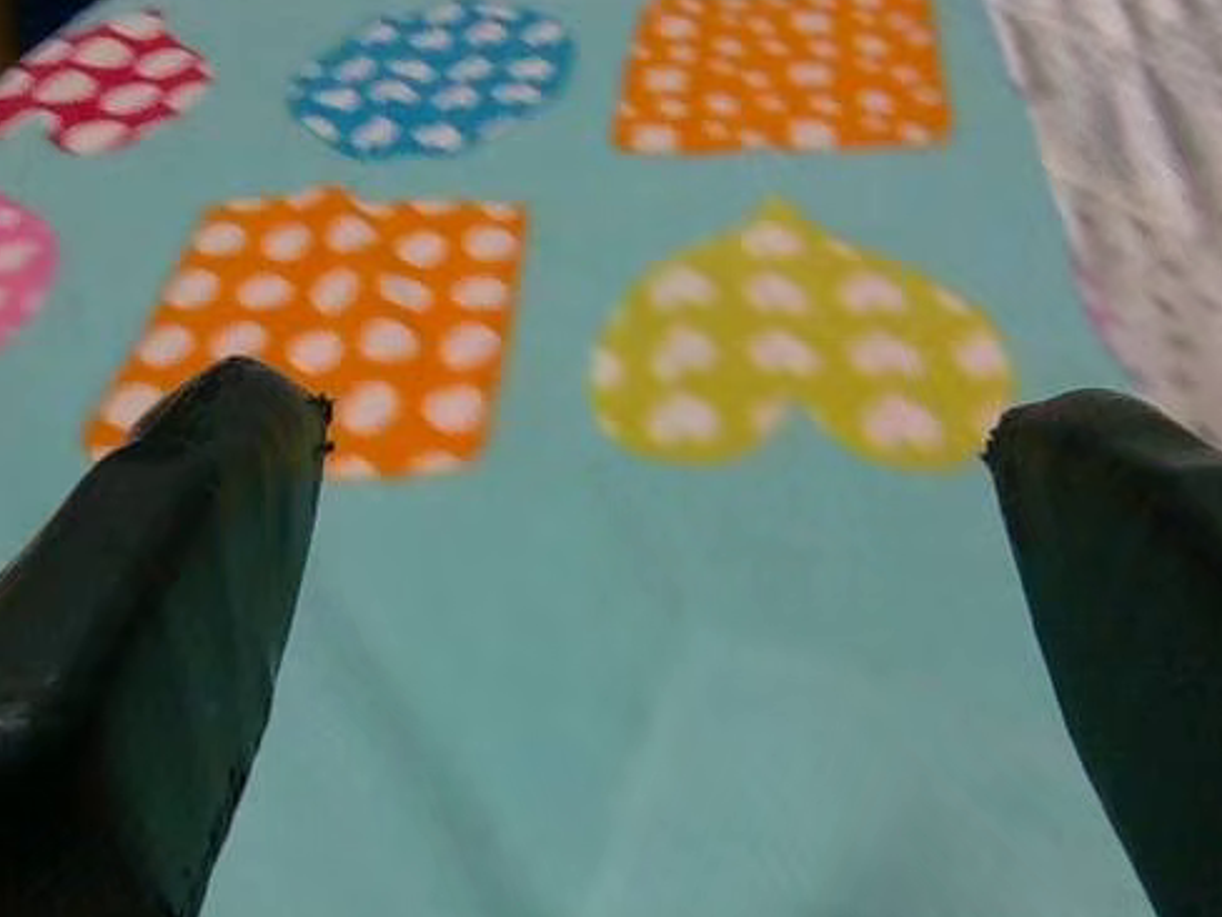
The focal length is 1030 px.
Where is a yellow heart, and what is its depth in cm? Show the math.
Pixel: (772, 316)
Opposite edges: (608, 329), (1001, 338)
Apparent span = sqrt((1001 - 608)^2 + (338 - 329)^2) = 393 px
True span: about 12.2 cm
Depth = focal length * true span / apparent span = 1030 * 12.2 / 393 = 32.0 cm
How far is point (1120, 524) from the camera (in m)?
0.08
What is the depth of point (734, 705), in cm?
23.5
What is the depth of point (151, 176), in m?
0.43
